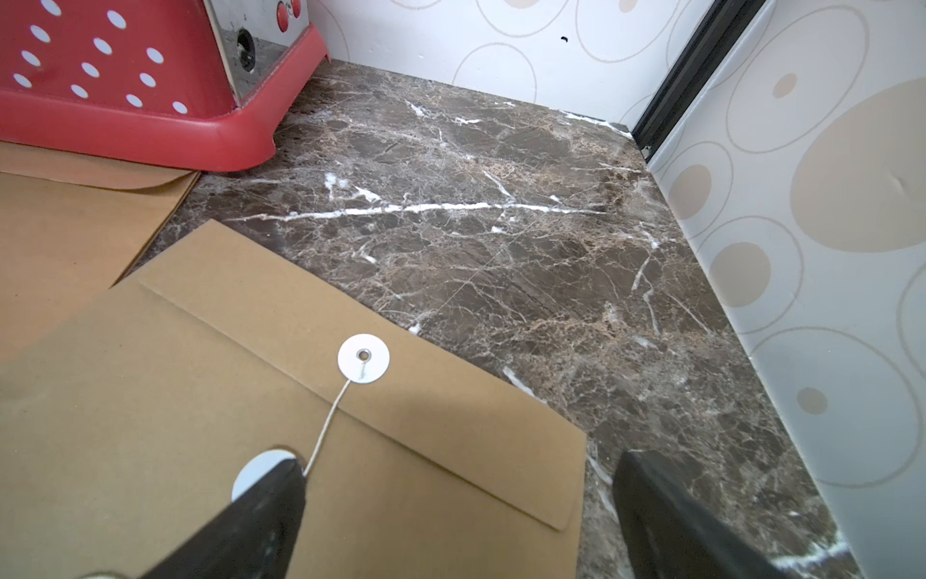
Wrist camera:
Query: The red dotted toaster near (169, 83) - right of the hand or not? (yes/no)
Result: no
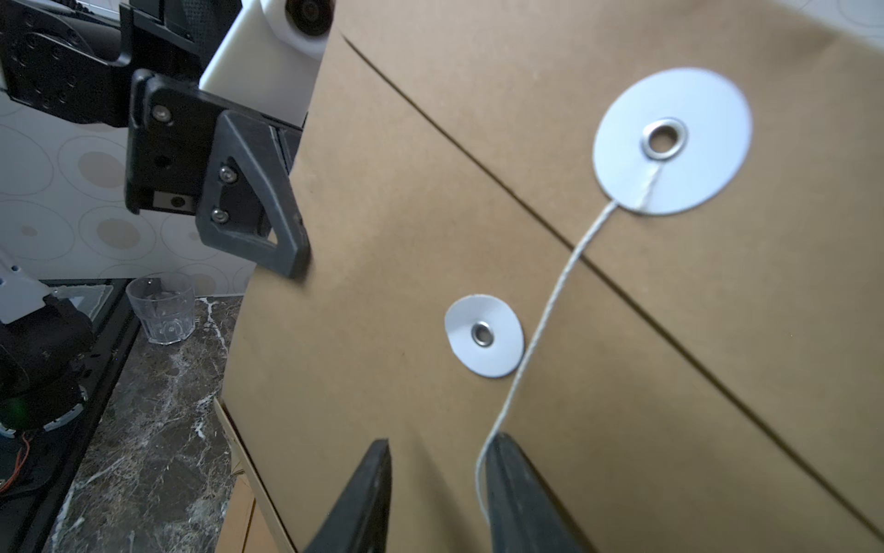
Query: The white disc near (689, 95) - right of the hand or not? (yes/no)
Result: yes
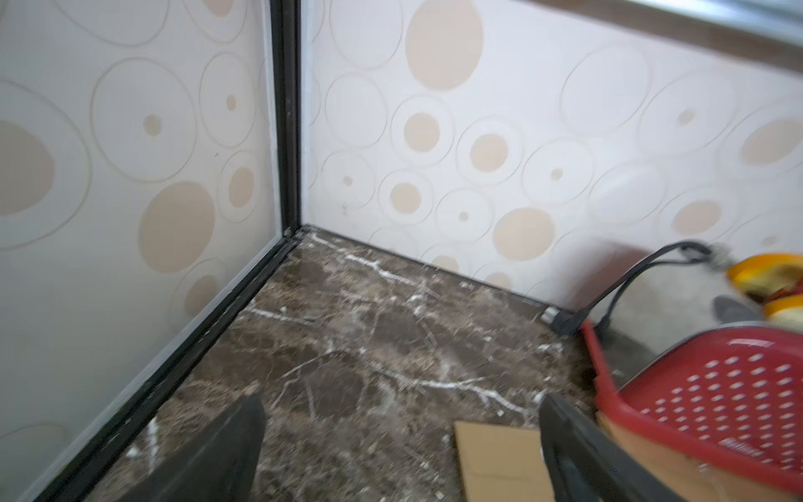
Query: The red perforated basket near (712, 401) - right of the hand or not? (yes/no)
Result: yes
